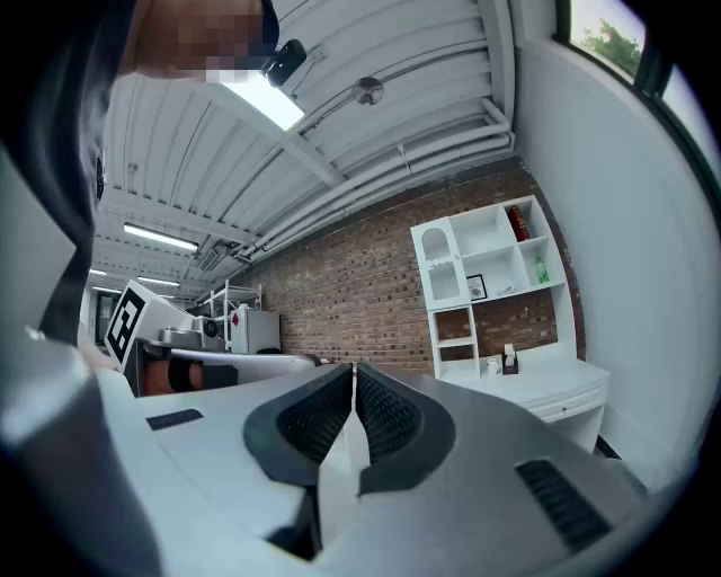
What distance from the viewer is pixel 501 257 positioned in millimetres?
1117

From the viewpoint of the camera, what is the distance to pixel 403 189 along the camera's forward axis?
5.782 feet

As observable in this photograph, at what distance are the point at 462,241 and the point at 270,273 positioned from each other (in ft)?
9.424

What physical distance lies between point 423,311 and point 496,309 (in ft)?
2.060

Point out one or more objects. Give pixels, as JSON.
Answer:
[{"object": "red book", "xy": [517, 222]}, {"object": "green bottle", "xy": [542, 271]}]

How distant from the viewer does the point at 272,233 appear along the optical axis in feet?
7.314

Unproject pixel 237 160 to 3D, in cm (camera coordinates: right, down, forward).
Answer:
(-130.0, -130.1, 139.8)

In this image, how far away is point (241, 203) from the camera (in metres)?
2.062

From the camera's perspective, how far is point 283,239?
7.912ft

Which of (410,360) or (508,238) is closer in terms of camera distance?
(508,238)

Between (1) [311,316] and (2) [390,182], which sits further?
(1) [311,316]

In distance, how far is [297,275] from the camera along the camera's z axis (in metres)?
2.427

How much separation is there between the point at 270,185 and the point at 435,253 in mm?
2056

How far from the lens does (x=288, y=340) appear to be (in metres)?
2.321

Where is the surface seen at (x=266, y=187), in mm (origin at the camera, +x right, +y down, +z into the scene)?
(-1159, -1188, 1884)

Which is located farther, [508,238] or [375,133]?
[375,133]

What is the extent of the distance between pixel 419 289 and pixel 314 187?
1.780 m

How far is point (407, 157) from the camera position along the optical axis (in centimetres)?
127.9
